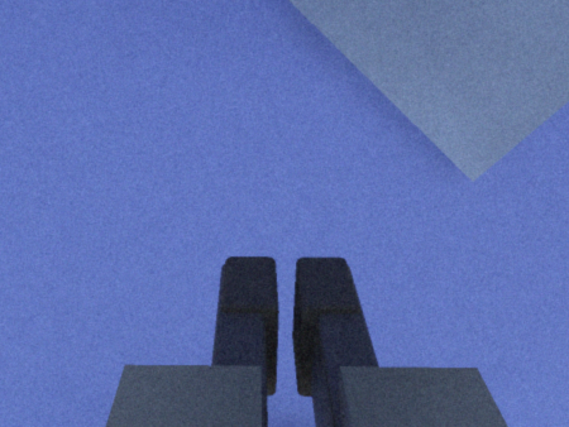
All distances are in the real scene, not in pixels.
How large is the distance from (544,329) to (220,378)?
0.742ft

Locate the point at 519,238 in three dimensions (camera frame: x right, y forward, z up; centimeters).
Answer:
(9.9, 23.0, -1.0)

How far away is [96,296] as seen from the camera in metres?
0.24

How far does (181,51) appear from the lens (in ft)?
0.62

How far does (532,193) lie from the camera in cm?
22.1

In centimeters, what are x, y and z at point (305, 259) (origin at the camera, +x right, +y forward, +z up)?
(0.4, 10.3, -0.9)

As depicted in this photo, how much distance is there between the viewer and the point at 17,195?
0.21 metres

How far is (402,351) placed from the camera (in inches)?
10.07

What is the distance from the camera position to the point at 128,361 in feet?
0.83

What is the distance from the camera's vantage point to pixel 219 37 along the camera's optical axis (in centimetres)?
18.8

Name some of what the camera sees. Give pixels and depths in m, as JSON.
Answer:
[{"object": "tile", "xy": [483, 12], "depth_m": 0.179}]

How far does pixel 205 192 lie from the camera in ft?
0.70

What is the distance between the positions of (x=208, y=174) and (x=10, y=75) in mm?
83
